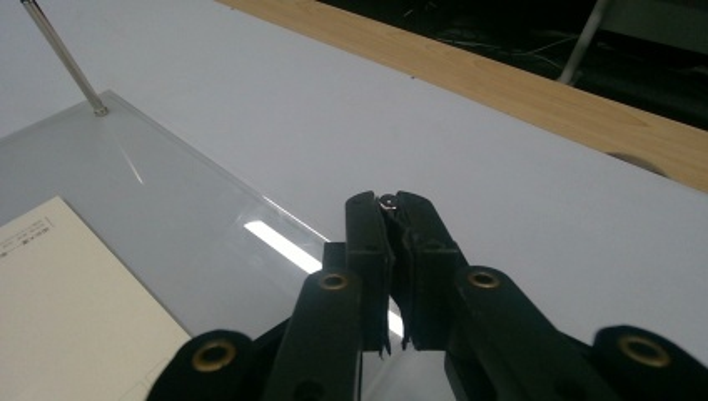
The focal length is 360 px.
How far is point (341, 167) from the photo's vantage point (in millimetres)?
204

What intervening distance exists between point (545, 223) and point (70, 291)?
0.219m

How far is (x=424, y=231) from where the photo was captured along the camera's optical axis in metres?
0.081

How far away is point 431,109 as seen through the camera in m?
0.242

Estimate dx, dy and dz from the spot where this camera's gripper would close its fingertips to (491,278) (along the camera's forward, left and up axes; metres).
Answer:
(-0.044, -0.017, -0.008)

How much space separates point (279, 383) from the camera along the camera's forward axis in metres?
0.048

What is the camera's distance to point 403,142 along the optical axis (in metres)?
0.219

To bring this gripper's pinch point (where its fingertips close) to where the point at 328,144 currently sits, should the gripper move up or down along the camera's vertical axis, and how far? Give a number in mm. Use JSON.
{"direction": "up", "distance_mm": 40}

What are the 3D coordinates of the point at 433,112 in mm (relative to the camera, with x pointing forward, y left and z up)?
(239, -53, 58)

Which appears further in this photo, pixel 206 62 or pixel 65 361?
pixel 206 62

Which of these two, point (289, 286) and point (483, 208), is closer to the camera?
point (289, 286)

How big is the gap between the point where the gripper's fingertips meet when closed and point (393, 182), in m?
0.087

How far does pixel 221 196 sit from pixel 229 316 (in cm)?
6.7

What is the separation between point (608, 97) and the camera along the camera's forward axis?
137.3 cm

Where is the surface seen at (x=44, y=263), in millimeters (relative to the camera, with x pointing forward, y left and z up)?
(161, 138, -28)

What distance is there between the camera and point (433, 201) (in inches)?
7.46

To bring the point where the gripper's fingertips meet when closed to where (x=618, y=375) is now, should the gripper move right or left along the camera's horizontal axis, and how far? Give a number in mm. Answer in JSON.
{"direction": "right", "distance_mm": 28}

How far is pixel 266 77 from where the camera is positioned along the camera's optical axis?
265 mm

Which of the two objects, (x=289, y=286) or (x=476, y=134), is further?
(x=476, y=134)

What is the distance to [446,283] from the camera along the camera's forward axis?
7.3cm

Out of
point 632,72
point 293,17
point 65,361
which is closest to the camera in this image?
point 65,361

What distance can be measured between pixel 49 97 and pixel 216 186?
0.157 metres

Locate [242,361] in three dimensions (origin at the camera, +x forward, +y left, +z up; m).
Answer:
(0.054, 0.016, -0.024)

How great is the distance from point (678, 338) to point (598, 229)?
0.054 meters

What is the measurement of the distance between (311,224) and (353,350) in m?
0.127

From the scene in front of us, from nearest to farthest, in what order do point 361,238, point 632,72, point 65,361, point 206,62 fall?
point 361,238, point 65,361, point 206,62, point 632,72

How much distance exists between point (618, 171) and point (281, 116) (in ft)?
0.670
